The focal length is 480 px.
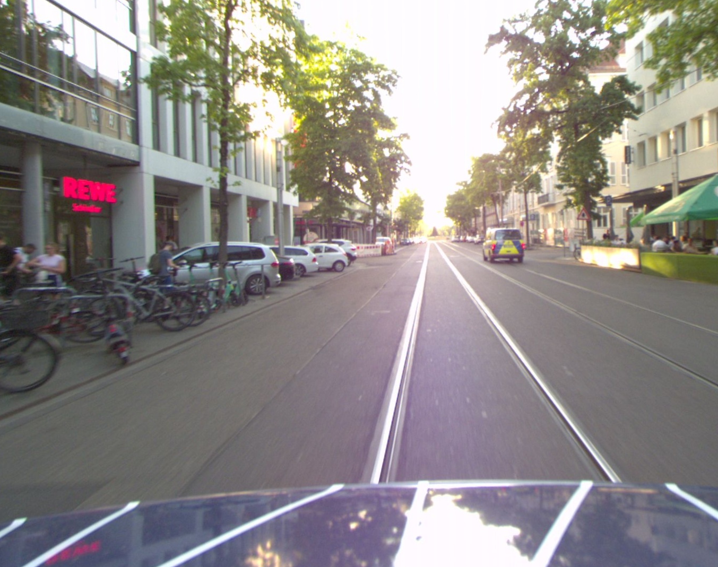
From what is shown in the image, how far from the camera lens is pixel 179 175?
18174mm

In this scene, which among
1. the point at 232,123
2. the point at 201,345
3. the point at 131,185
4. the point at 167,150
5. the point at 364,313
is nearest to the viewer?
the point at 201,345

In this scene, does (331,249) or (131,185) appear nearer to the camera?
(131,185)

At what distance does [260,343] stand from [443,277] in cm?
1176

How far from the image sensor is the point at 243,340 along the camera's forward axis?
9.17 metres

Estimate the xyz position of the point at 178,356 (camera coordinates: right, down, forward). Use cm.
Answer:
(-286, 113, 849)

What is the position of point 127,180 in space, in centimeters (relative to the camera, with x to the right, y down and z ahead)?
(-716, -331, 1612)

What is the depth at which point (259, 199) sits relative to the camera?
86.4 ft

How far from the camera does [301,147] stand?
27.5 m

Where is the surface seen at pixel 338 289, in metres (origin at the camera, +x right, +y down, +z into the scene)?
(-0.62, 0.15, 17.25)

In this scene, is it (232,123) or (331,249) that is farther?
(331,249)

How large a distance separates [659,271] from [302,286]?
13238mm

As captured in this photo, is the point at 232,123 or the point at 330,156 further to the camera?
the point at 330,156

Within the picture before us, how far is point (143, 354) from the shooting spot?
28.6ft

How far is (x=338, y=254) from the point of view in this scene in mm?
25335

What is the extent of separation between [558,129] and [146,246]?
73.6 feet

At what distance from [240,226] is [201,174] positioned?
14.9 feet

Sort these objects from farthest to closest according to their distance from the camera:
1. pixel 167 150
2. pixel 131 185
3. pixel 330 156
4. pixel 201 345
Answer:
pixel 330 156
pixel 167 150
pixel 131 185
pixel 201 345

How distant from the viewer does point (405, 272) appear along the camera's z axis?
73.4ft

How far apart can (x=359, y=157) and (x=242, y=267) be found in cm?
1225

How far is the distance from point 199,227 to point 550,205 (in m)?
43.2

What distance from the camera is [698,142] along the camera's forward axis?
72.1 feet

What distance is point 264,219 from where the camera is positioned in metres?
28.0
